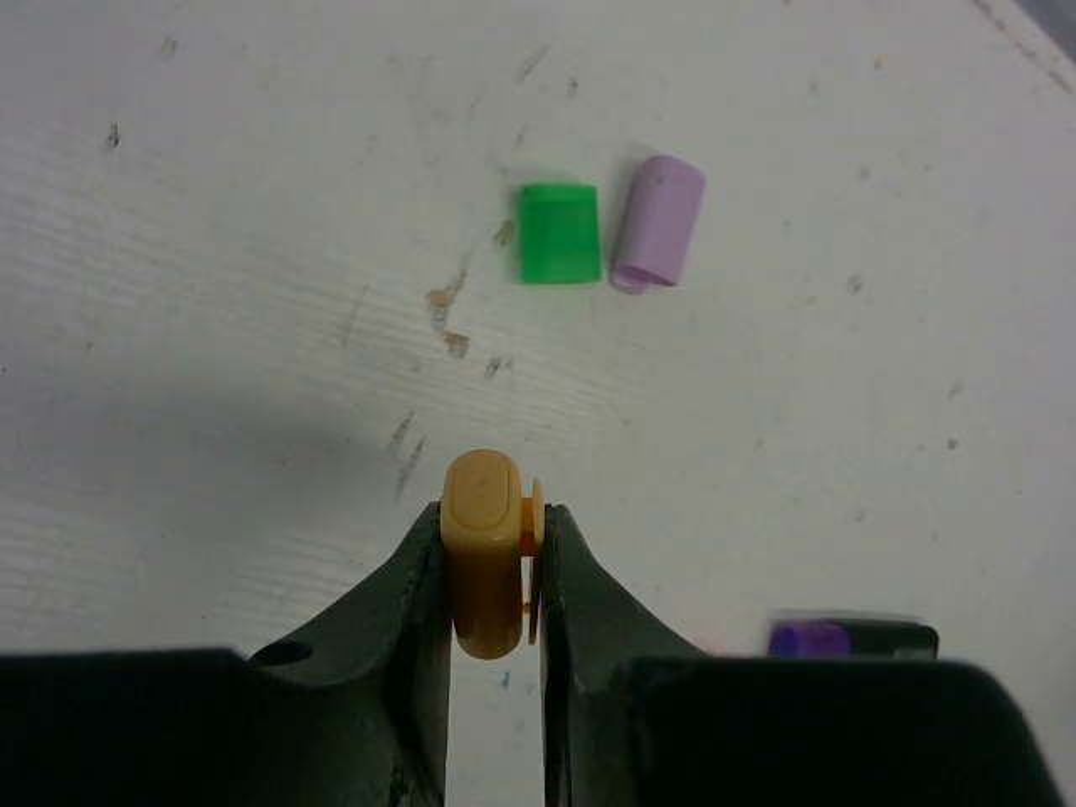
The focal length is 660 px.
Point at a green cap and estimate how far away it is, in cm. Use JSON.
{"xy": [559, 214], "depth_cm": 20.5}
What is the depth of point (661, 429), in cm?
24.4
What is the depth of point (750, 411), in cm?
26.3
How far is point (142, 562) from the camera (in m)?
0.17
